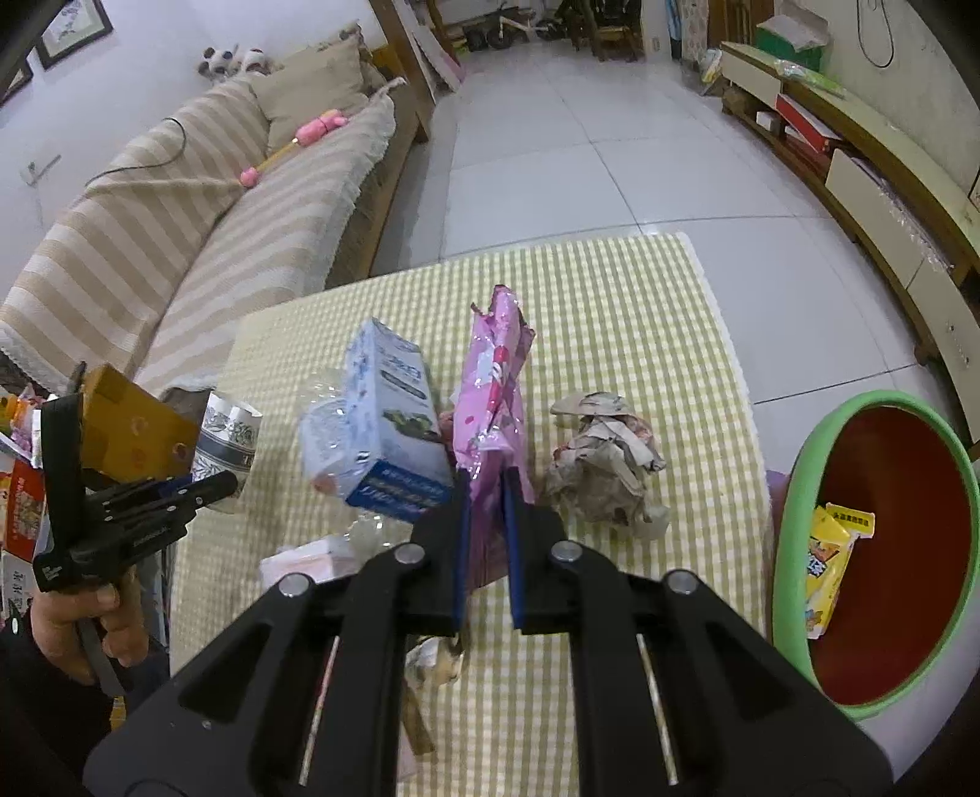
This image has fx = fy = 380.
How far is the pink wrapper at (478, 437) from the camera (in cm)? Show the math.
Real size ≈ 2.8 cm
Endpoints: (452, 437), (525, 437)
Size in the image = 525 - 452 = 73 px
Depth = focal length · real size / size in the image = 380 · 2.8 / 73 = 14.6 cm
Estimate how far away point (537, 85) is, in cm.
176.3
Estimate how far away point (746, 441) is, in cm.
20.4
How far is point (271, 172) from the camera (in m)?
1.01
